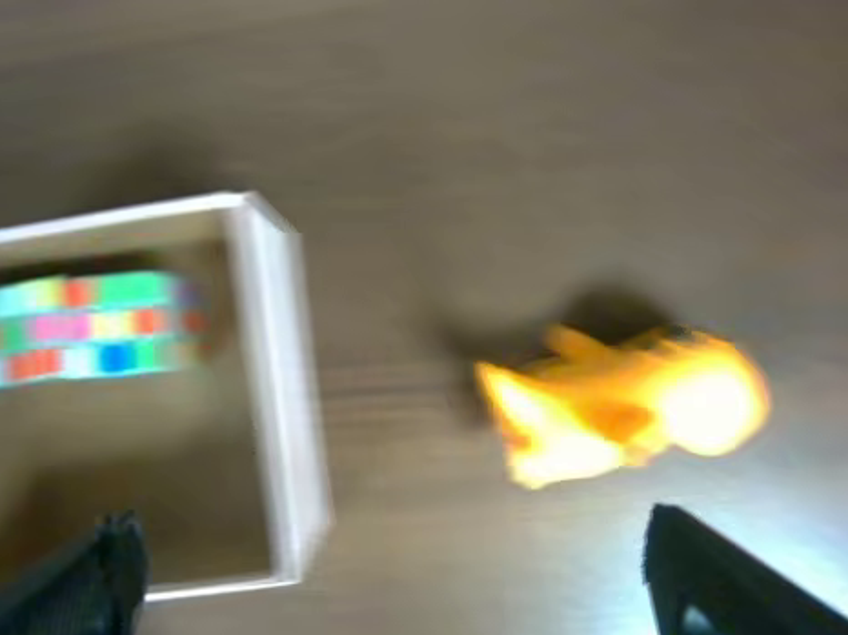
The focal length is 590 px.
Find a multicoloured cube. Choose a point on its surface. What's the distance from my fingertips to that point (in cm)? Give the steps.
Where the fingertips would meet: pixel (379, 542), depth ≈ 9.5 cm
Multicoloured cube: pixel (100, 326), depth ≈ 33.0 cm
Ahead = object depth − fingertip depth = 33.0 − 9.5 = 23.5 cm
Right of the fingertips ≈ -15.6 cm
Down from the fingertips ≈ -3.4 cm
Total distance = √(ahead² + right² + down²) = √(23.5² + (-15.6)² + (-3.4)²) = 28.4 cm
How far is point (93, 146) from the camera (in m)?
0.396
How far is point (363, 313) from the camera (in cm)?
37.8
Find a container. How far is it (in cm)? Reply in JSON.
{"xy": [186, 446], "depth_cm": 38.2}
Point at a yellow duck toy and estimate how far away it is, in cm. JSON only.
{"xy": [601, 403], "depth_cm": 30.9}
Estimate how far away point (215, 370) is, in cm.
38.3
